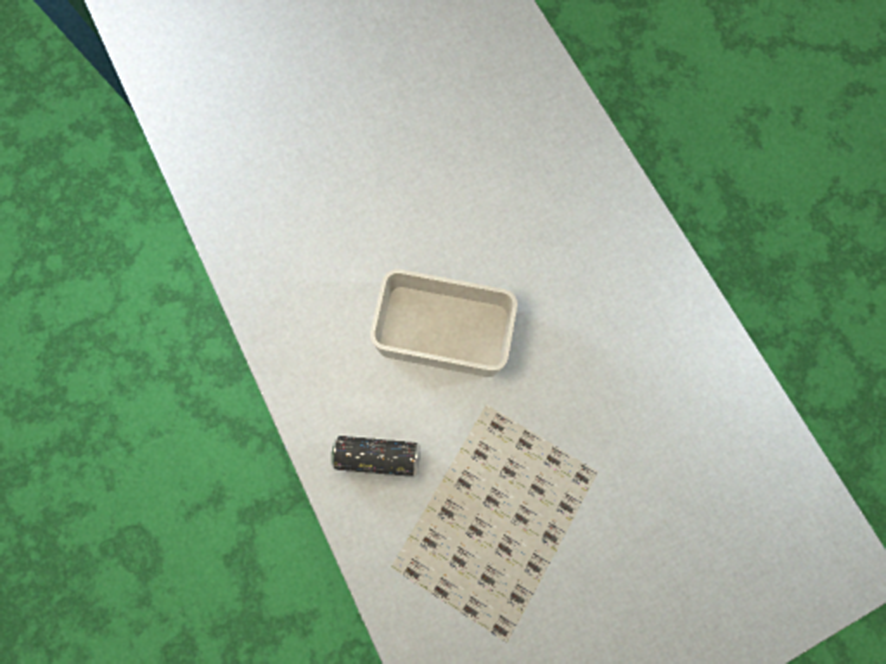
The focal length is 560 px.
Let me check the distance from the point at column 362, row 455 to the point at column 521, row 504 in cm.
About 27 cm.
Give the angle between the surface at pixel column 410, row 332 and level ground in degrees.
About 0°.
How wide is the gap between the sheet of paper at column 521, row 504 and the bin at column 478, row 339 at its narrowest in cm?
About 5 cm.
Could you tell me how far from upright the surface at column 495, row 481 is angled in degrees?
About 90°.
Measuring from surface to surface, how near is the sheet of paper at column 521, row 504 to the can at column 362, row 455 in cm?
About 4 cm.
